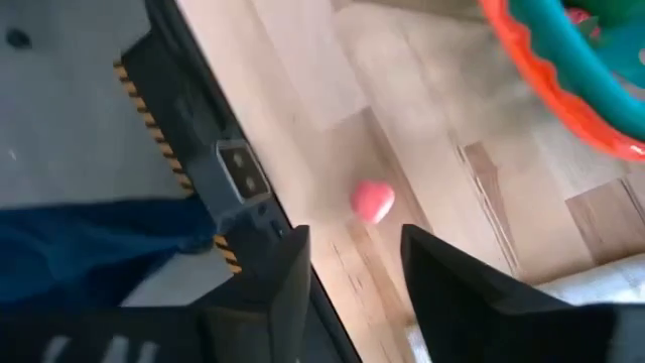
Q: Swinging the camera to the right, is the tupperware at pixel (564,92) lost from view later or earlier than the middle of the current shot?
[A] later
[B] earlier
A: A
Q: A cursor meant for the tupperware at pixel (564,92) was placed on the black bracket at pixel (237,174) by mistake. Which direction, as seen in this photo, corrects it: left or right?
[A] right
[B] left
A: A
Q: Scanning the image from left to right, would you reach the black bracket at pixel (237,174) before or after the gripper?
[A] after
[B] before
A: B
